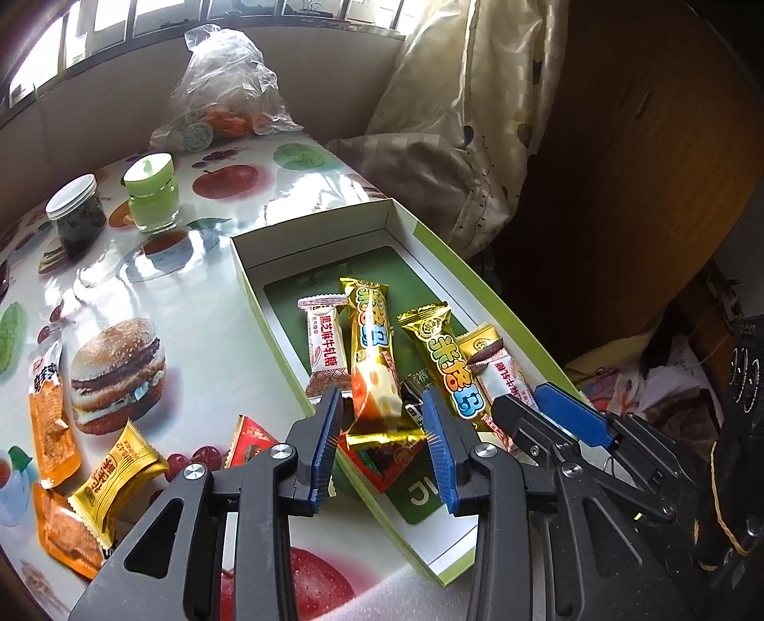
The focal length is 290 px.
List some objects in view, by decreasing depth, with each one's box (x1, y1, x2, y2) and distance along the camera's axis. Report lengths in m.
1. orange snack packet: [204, 107, 253, 138], 0.312 m
2. green cardboard box: [233, 199, 578, 585], 0.218 m
3. yellow candy wrapper: [456, 322, 500, 360], 0.199 m
4. green glass jar: [124, 153, 180, 233], 0.179 m
5. white candy wrapper: [297, 294, 351, 399], 0.161 m
6. red snack packet: [224, 415, 278, 468], 0.138 m
7. red snack packet: [338, 432, 424, 493], 0.138 m

